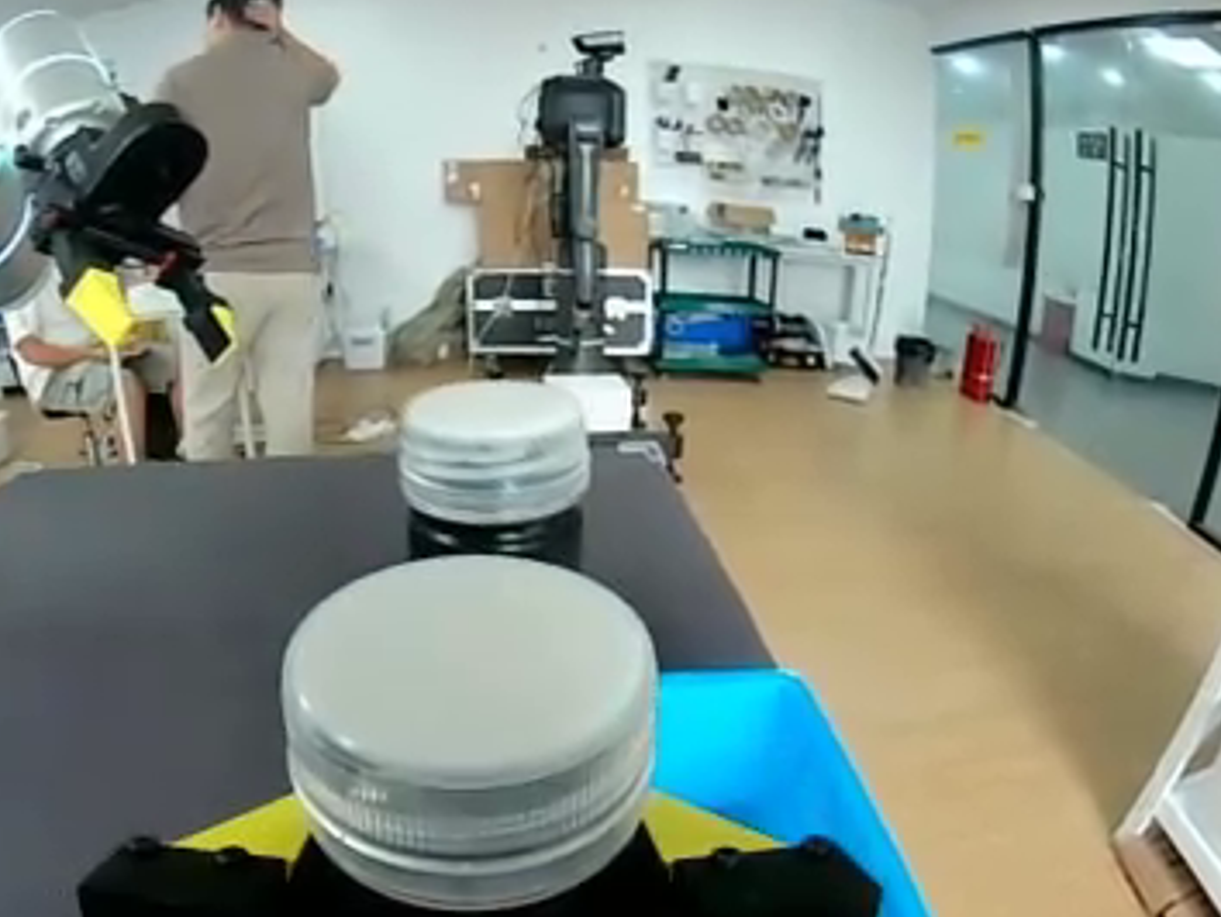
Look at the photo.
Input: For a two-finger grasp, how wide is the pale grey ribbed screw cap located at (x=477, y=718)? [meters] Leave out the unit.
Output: 0.040
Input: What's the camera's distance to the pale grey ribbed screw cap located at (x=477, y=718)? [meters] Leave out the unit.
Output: 0.073
